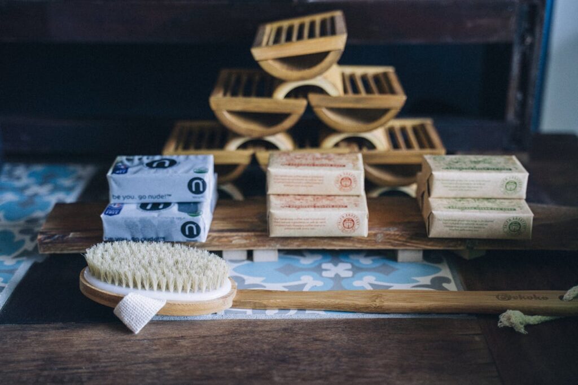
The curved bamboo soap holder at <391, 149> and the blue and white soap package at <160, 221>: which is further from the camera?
curved bamboo soap holder
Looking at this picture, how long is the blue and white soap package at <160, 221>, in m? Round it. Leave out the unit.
0.09
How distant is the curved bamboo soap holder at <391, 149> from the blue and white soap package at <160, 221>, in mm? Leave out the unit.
247
